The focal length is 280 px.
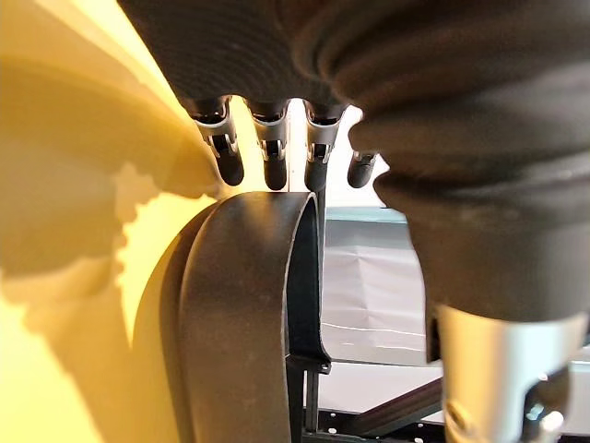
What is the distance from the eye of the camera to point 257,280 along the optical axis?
0.100 meters

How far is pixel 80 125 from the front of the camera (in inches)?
2.67

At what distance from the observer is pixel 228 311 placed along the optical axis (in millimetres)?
97

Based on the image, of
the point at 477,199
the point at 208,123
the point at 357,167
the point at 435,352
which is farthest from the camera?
the point at 357,167

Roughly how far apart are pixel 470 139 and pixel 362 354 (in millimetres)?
966

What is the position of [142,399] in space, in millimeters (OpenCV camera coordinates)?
(-51, 54, 89)

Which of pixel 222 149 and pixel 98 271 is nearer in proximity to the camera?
pixel 98 271

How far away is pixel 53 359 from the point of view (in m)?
0.061

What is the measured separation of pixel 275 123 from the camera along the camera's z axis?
0.433 feet

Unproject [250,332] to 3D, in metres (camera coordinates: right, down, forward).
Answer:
(-0.018, 0.035, 0.095)

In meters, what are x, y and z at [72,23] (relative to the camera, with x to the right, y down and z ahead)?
(-0.055, -0.050, 0.065)

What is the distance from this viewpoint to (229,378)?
0.316 feet

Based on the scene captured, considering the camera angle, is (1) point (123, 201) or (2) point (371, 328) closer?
(1) point (123, 201)

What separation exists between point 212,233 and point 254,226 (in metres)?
0.018

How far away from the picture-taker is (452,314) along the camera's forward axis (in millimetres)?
57

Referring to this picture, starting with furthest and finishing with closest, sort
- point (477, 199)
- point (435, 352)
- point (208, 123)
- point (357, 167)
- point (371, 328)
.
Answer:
point (371, 328), point (357, 167), point (208, 123), point (435, 352), point (477, 199)

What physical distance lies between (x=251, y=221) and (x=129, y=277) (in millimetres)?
49

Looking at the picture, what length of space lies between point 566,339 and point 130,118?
12.0cm

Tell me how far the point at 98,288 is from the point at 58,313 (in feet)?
0.037

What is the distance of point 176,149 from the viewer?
11.1cm

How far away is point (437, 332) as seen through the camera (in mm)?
64
